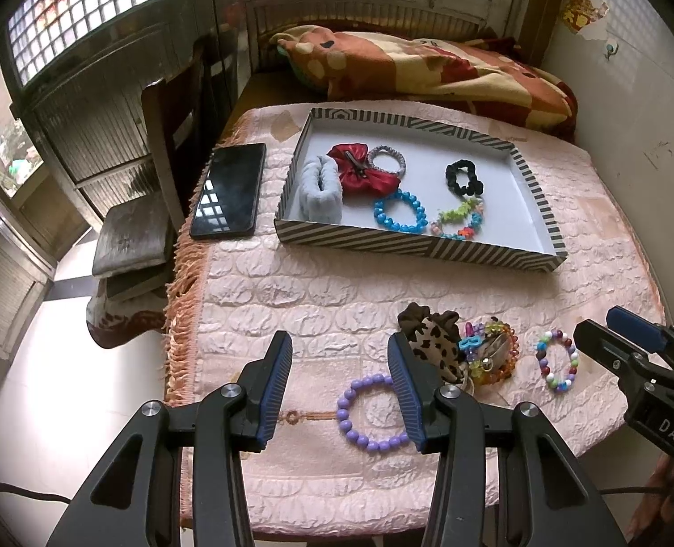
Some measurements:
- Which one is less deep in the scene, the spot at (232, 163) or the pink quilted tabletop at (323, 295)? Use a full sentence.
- Of the spot at (232, 163) and the pink quilted tabletop at (323, 295), the shallower in depth is the pink quilted tabletop at (323, 295).
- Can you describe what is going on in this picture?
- A table covered with a pale pink quilted cloth holds a shallow box with hair ties and beaded bracelets in it, and more of these lie on the cloth in front. A black phone rests beside the box, and black gripper jaws reach in from the bottom and right edges. Behind the table is a patterned cushion or folded blanket, and a dark wooden chair stands to the left.
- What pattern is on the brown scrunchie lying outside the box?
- Dark animal-print spots
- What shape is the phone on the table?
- It is a flat rectangle with rounded corners.
